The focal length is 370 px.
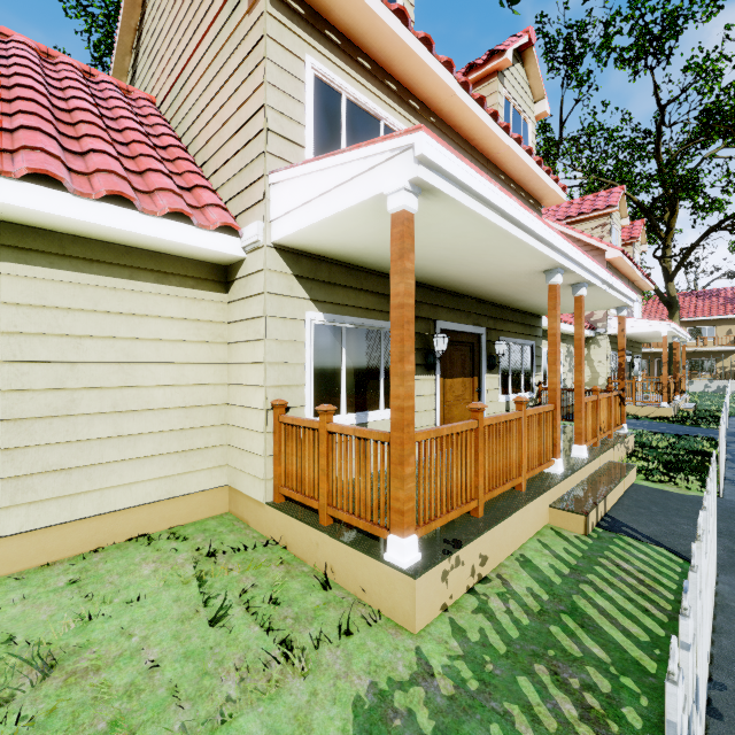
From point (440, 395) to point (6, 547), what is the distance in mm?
5521

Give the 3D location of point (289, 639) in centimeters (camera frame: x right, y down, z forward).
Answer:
(-52, 184, 248)

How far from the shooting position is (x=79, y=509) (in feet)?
11.5

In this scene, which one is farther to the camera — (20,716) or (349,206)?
(349,206)

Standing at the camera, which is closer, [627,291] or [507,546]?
[507,546]

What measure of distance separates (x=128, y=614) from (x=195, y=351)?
8.39 ft

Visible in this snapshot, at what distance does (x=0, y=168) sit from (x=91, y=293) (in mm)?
1127

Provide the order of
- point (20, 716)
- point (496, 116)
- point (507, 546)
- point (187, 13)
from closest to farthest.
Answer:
point (20, 716) → point (507, 546) → point (187, 13) → point (496, 116)

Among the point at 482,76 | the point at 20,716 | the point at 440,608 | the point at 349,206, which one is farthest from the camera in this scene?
the point at 482,76

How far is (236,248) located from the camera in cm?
412

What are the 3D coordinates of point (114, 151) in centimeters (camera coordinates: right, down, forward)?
(-270, -231, 392)

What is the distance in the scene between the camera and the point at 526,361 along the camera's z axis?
9.03 metres

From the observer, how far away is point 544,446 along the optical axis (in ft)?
15.9

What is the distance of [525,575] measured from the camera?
130 inches

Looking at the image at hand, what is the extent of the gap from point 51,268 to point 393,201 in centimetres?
317

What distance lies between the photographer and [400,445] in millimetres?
2699

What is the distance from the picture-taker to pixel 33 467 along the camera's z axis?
3.28 m

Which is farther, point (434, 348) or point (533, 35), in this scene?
point (533, 35)

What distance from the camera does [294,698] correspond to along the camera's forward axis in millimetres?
2055

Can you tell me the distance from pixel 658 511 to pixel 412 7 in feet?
26.8

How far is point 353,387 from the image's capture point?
4.90 meters

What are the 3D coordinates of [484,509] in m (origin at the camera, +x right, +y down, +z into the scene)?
(1.19, 1.44, 3.74)

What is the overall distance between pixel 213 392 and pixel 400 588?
120 inches
